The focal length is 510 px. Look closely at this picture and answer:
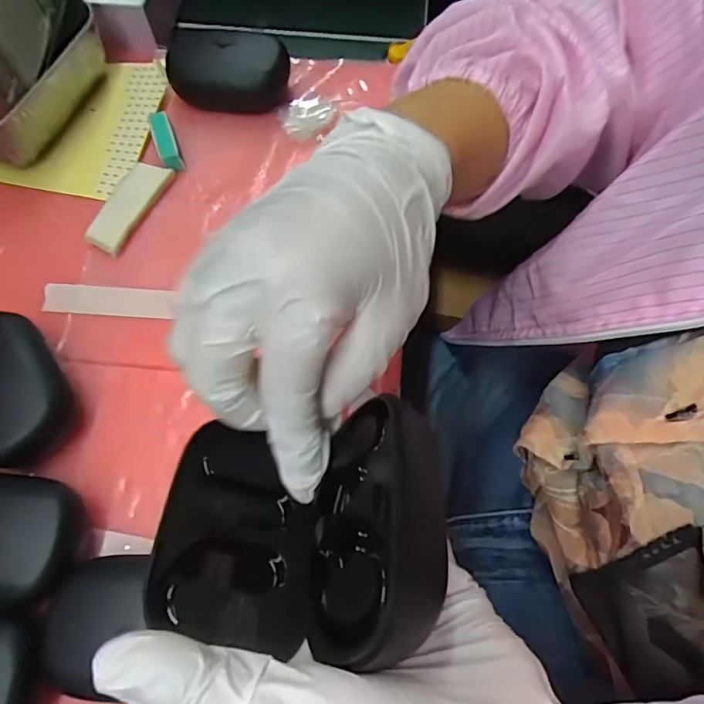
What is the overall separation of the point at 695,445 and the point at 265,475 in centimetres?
15.6

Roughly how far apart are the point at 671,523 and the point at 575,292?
121 millimetres

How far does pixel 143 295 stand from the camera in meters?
0.315

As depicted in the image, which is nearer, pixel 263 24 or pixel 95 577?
pixel 95 577

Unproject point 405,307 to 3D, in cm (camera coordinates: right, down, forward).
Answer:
(2.0, -1.6, 18.5)

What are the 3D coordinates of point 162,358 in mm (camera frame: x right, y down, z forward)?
(-113, 4, 302)

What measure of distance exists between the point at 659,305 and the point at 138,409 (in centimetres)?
26.8

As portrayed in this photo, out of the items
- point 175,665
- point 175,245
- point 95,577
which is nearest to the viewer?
point 175,665

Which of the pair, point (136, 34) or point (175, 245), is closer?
point (175, 245)

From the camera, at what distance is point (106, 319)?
0.310 meters

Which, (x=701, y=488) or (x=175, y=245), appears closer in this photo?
(x=701, y=488)

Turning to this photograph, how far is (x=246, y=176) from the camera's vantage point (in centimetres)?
35.5

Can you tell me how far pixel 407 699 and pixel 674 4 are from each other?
0.300m

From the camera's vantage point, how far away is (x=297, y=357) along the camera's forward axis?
6.47 inches

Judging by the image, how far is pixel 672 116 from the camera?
9.45 inches

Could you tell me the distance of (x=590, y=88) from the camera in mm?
236

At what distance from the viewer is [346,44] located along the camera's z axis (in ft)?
1.388

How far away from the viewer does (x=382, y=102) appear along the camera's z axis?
383 mm

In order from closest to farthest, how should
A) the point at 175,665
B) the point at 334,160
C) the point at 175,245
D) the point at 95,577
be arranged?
the point at 175,665 → the point at 334,160 → the point at 95,577 → the point at 175,245

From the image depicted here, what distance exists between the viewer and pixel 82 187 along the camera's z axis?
34.4 cm

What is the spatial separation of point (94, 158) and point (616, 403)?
1.174 feet

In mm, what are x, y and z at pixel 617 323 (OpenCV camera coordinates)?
(122, -13, 233)

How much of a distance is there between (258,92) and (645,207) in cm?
26.6
